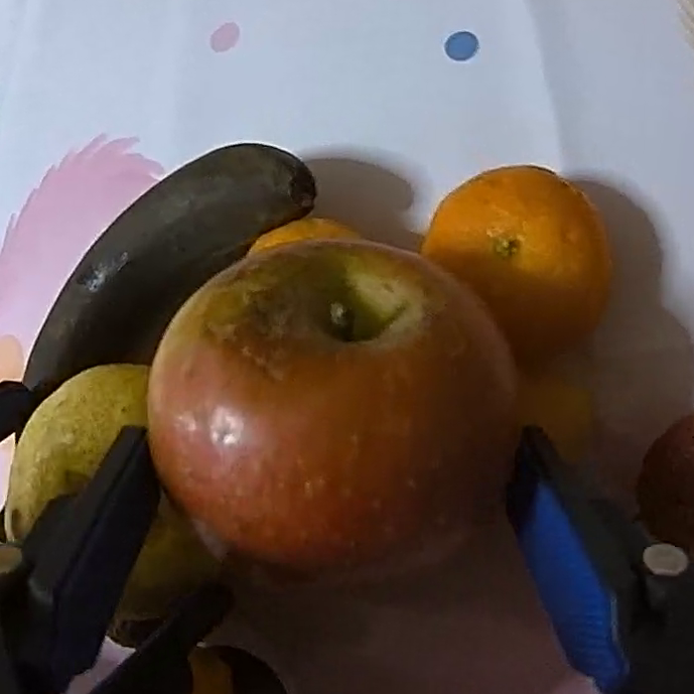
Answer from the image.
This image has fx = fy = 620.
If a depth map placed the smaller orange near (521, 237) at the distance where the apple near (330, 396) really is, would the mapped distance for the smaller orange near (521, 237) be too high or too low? too low
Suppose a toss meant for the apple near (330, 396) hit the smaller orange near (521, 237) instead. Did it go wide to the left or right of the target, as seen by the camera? right
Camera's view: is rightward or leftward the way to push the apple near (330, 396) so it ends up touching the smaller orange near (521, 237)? rightward
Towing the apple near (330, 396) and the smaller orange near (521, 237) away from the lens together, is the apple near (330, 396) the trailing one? yes
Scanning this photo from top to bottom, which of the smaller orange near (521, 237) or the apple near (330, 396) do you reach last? the apple
